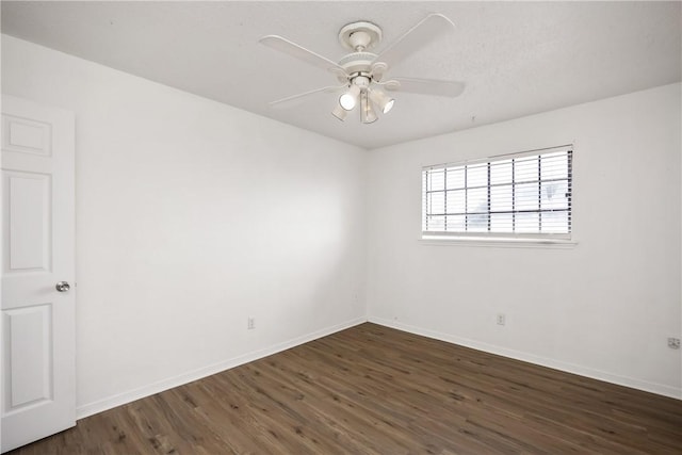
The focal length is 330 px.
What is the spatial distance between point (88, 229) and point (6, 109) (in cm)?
86

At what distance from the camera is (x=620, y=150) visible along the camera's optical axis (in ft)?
9.58

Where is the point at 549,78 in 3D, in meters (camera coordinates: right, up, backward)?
(1.65, 1.18, -2.57)

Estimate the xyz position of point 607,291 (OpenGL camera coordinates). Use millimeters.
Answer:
(2450, -587, -2986)

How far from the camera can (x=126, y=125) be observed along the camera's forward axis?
257 centimetres

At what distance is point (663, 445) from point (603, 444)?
1.25 ft

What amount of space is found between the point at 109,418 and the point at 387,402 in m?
2.06

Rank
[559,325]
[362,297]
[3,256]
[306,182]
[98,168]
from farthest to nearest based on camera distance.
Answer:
[362,297]
[306,182]
[559,325]
[98,168]
[3,256]

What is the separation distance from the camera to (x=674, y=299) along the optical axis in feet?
8.86

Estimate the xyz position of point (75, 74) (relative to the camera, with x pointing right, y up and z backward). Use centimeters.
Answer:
(-191, 110, -233)

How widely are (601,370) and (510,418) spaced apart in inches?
51.9

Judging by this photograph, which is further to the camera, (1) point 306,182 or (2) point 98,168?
(1) point 306,182

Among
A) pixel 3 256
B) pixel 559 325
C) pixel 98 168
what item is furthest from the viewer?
pixel 559 325

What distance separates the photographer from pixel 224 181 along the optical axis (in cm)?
318

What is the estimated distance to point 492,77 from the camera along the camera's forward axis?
2.55 m

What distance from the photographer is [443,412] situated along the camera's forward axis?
2455mm

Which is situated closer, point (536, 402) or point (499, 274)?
point (536, 402)

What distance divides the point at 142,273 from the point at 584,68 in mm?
3783

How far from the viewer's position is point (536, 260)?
3.38 m

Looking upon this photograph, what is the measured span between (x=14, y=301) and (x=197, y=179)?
1498 millimetres

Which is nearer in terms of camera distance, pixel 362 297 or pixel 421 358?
pixel 421 358

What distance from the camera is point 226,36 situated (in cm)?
204

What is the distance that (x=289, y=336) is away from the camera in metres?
3.79
